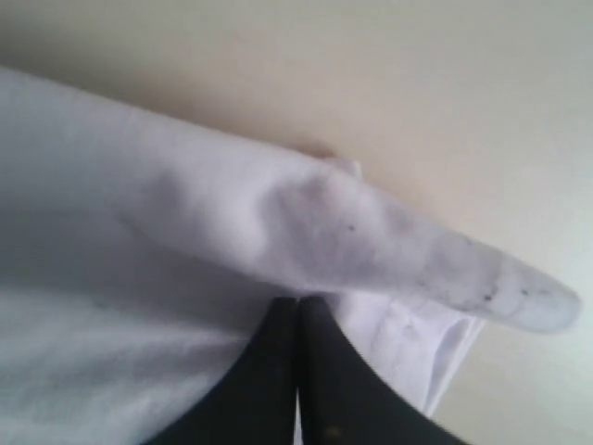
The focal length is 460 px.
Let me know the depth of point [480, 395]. about 14.9 centimetres
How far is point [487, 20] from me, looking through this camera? about 11.3 centimetres
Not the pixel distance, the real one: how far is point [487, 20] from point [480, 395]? about 11.4 centimetres
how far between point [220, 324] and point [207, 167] about 4.1 centimetres
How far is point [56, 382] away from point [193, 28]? about 9.1 centimetres
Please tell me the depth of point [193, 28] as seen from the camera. about 10.7 centimetres
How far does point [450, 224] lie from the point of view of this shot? about 12.9 centimetres
